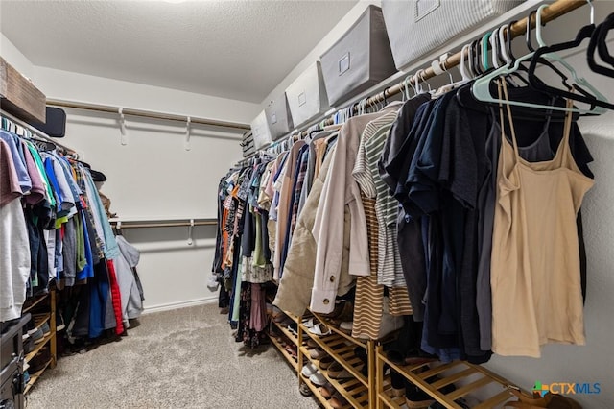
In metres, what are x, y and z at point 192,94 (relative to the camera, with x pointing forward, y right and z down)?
(3.13, -1.30, -1.25)

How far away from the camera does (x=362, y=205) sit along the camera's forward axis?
3.02ft

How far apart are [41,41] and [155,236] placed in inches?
73.6

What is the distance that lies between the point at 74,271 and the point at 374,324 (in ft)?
6.17

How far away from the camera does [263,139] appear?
2.57 m

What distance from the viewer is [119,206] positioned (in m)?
2.84

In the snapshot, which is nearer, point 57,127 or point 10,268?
point 10,268

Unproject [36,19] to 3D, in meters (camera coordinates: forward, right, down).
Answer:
(1.86, -1.83, -1.25)

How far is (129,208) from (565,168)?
10.9ft

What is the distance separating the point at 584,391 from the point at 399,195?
31.4 inches

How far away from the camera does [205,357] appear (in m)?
2.04

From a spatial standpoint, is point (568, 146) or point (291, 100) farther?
point (291, 100)

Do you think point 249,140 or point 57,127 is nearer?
point 57,127

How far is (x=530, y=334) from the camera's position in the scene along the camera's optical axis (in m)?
0.58

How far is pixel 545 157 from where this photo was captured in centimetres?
69

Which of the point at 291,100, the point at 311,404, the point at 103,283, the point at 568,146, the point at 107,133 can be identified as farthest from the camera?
the point at 107,133

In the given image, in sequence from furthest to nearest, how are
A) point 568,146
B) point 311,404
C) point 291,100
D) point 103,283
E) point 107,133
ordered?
point 107,133 > point 103,283 > point 291,100 > point 311,404 > point 568,146

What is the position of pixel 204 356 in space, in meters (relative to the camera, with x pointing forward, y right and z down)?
(2.05, -0.76, 1.13)

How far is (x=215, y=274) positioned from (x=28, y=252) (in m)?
1.78

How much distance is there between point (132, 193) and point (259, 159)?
1695mm

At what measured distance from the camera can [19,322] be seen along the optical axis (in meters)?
1.08

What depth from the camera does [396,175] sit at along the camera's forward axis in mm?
689

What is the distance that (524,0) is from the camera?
0.73 metres
